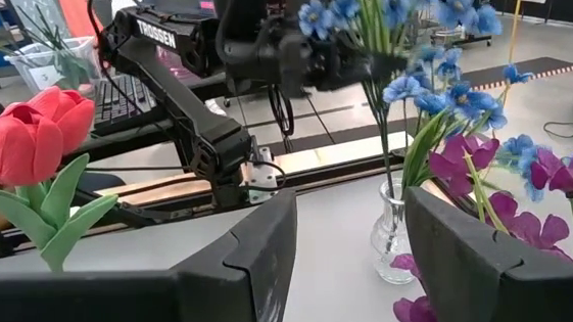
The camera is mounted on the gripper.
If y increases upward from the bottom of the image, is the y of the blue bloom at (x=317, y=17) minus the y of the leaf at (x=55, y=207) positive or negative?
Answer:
Positive
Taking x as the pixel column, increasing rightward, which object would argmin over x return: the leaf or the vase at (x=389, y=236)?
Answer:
The leaf
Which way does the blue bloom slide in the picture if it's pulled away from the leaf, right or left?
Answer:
Right
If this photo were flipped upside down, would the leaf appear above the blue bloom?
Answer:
Yes
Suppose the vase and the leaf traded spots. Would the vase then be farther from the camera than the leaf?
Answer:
No
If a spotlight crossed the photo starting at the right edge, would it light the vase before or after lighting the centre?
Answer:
Before
